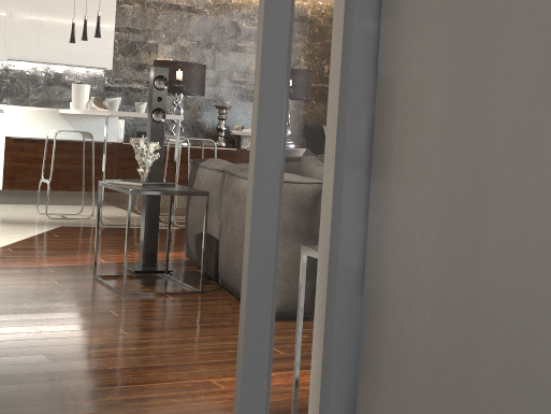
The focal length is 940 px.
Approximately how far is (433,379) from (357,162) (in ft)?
1.80

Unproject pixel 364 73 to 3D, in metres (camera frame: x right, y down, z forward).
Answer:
(0.20, -0.30, 2.09)

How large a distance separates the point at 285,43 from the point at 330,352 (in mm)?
688

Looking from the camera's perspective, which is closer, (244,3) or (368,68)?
(368,68)

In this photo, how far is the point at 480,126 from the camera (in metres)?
1.60

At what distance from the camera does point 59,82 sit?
1052 centimetres

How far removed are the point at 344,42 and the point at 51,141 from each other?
8178mm

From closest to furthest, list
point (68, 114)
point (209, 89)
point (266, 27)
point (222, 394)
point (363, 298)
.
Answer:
point (266, 27)
point (363, 298)
point (222, 394)
point (68, 114)
point (209, 89)

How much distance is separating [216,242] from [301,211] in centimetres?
357

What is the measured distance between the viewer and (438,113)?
1767 mm

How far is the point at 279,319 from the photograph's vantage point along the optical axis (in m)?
2.07

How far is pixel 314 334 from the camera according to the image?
211 centimetres

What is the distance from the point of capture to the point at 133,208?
33.5 feet

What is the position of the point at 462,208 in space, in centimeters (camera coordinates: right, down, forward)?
(33, 0, 166)

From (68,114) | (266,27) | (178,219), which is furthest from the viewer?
(68,114)

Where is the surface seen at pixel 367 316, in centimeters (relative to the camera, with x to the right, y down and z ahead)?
(20, 24, 209)

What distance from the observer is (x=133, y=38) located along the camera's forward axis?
35.6 ft

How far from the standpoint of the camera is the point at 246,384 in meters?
2.04

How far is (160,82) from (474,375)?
15.0 feet

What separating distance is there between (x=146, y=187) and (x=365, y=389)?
11.0 ft

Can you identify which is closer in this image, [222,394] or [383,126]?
[383,126]

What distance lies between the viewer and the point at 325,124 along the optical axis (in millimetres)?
2075
